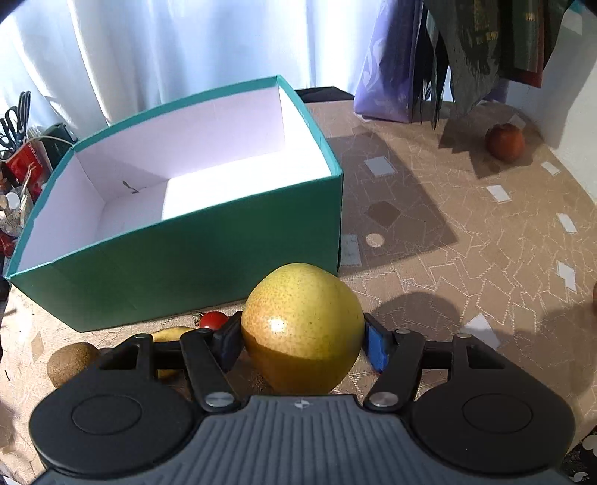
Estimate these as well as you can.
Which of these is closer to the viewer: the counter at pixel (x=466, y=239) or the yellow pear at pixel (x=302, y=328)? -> the yellow pear
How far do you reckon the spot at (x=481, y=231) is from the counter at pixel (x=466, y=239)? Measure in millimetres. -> 28 mm
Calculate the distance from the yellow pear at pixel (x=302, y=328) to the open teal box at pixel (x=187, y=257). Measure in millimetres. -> 106 mm
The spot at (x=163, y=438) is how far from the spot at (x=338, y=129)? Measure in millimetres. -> 418 mm
